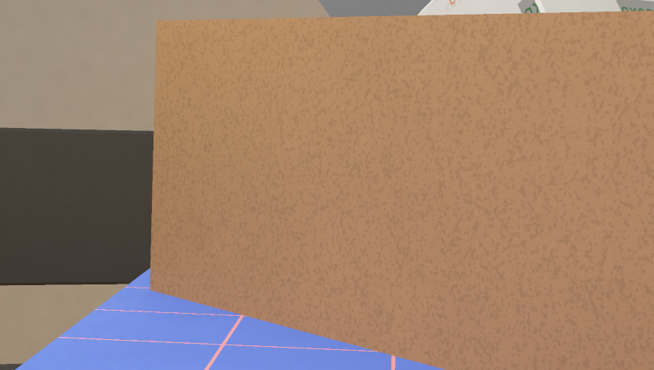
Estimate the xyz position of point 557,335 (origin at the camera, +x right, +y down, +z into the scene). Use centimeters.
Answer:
(4.5, 2.9, 27.0)

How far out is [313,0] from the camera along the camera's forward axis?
3.220m

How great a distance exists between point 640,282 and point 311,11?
300.1cm

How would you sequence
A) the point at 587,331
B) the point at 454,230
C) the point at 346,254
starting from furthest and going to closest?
the point at 346,254 → the point at 454,230 → the point at 587,331

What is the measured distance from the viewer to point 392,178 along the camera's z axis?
306mm

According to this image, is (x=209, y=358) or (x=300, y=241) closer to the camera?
(x=209, y=358)

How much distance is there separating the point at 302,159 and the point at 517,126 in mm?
71

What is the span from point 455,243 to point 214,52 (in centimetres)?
10.1

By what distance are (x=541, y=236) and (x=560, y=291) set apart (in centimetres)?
1.2

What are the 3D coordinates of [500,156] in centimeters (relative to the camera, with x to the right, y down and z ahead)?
(3.5, -0.6, 28.1)

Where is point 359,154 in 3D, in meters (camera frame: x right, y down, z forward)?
(0.007, -0.007, 0.315)

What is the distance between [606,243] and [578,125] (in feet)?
0.076

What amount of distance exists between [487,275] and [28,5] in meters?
3.466

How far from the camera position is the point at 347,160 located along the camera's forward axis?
1.046 ft

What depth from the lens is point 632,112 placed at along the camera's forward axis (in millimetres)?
254

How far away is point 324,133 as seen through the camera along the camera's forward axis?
12.80 inches

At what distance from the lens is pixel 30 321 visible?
12.040 ft

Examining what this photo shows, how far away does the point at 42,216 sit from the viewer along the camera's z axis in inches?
89.39

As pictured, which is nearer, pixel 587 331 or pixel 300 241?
pixel 587 331

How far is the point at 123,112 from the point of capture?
3.491m

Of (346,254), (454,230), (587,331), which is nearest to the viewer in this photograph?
(587,331)

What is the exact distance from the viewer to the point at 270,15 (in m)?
3.276

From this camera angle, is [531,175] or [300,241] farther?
[300,241]
